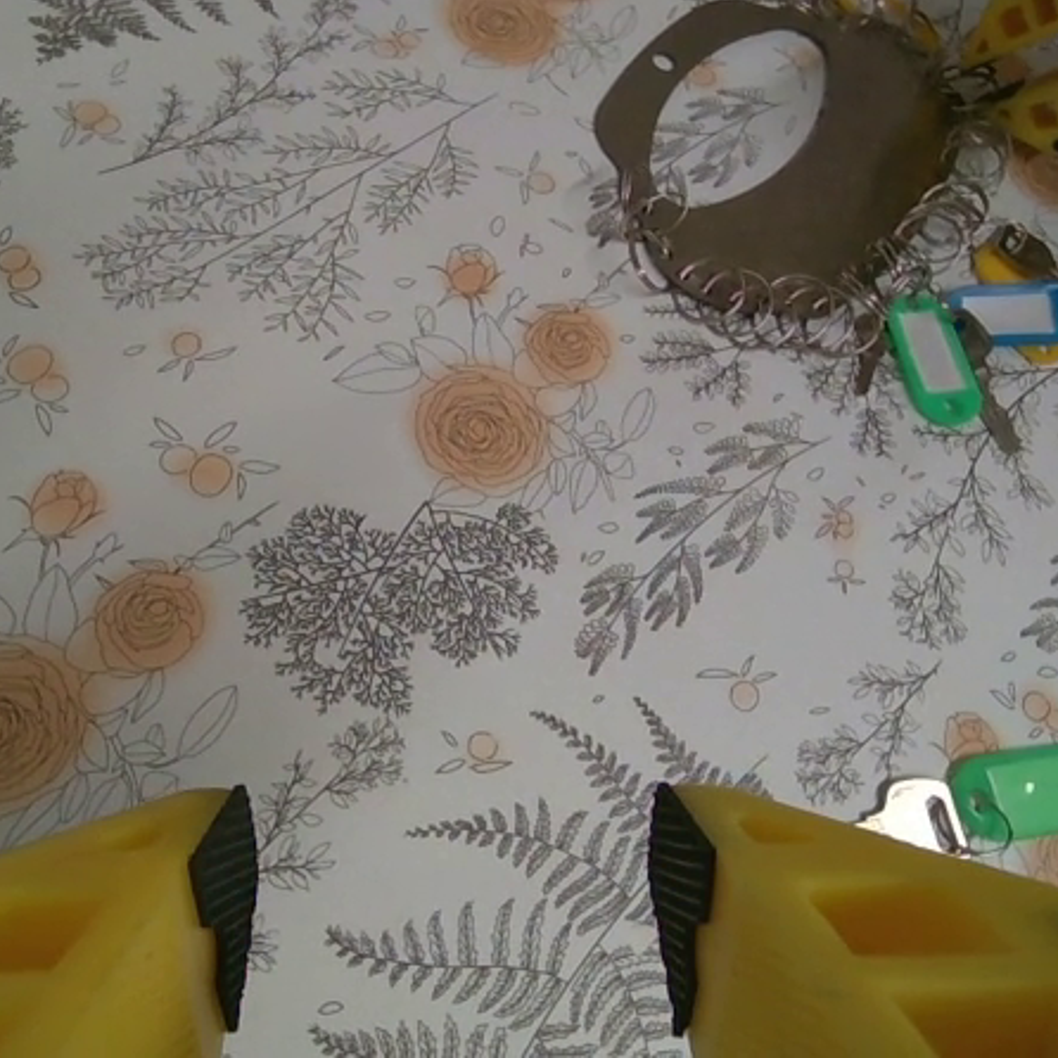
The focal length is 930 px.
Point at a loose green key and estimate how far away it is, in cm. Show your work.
Position in the image: (1028, 791)
Endpoints: (1022, 747), (1040, 835)
Size in pixels = sqrt((1040 - 1022)^2 + (835 - 747)^2) = 90 px
Real size: about 2.3 cm
Depth = focal length * real size / size in pixels = 930 * 2.3 / 90 = 23.8 cm
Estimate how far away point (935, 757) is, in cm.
24.9
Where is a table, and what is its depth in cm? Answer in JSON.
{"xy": [383, 394], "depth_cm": 27.1}
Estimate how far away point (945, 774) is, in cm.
24.7
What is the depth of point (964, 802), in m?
0.243
